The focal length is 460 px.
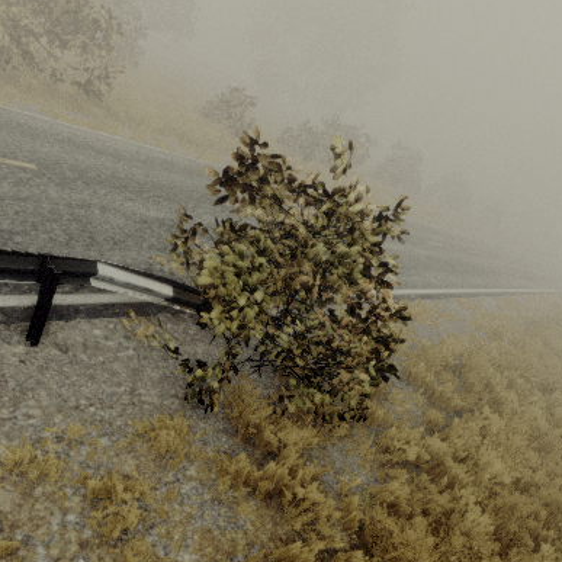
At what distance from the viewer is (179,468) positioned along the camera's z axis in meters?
4.06

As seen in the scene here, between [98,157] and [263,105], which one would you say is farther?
[263,105]

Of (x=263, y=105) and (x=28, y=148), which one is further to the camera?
(x=263, y=105)

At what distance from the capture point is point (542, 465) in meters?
7.10

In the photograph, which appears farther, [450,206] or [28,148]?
[450,206]

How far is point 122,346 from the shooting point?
5.35 meters

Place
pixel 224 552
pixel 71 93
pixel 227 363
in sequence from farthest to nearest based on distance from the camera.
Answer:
pixel 71 93
pixel 227 363
pixel 224 552

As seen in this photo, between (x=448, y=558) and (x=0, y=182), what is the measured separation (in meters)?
7.59

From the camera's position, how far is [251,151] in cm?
458

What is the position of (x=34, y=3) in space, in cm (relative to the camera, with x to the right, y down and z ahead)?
(-622, -696, 1370)

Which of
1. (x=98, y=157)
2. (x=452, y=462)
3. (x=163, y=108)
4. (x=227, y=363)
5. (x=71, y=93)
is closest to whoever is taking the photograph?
(x=227, y=363)

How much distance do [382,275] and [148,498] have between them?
2683 millimetres

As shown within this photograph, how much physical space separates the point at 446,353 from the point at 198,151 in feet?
38.6

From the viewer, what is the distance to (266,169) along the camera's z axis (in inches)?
165

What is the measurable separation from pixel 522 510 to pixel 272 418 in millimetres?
3186

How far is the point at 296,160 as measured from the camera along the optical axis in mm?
23262

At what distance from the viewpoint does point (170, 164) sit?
41.1 ft

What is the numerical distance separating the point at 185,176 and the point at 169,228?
3.90 metres

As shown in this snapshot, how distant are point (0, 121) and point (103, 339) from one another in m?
6.59

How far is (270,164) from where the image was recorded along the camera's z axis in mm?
3887

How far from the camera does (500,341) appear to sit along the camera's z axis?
11.5m

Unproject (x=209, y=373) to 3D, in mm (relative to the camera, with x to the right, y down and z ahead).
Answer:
(-676, 922, 4512)

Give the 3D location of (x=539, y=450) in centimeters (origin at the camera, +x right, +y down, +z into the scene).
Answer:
(455, 298, 746)
